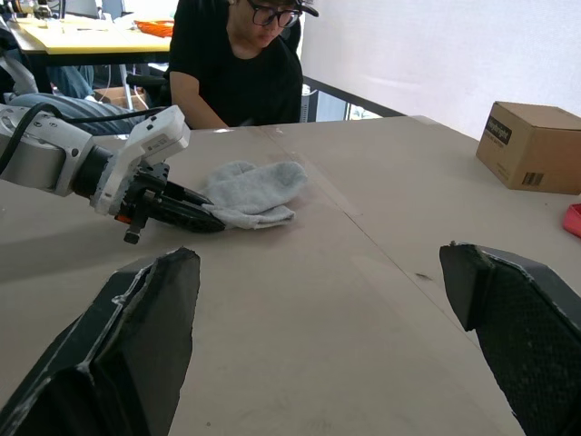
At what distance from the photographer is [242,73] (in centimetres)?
85.7

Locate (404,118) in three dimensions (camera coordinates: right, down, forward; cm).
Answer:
(25.8, -22.1, 79.4)

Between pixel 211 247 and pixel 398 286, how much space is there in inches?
6.84

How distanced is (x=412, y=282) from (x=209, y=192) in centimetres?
24.4

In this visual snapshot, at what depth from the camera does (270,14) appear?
68.2 cm

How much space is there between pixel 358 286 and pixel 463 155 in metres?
0.407

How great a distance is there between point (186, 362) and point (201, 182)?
1.273 ft

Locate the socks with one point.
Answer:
[253, 191]

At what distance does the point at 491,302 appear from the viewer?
81 millimetres

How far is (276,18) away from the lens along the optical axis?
2.259ft

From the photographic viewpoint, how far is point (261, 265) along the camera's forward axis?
0.319 metres

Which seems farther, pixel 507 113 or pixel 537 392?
pixel 507 113

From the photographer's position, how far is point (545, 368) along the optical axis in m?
0.064

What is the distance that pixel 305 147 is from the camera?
59.7 cm

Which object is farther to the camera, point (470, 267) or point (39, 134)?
point (39, 134)

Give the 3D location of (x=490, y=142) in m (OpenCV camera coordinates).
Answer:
(0.320, -0.119, 0.559)

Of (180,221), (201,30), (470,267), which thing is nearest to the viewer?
(470,267)

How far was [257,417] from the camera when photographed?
0.203 metres

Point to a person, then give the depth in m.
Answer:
(239,63), 0.850 m
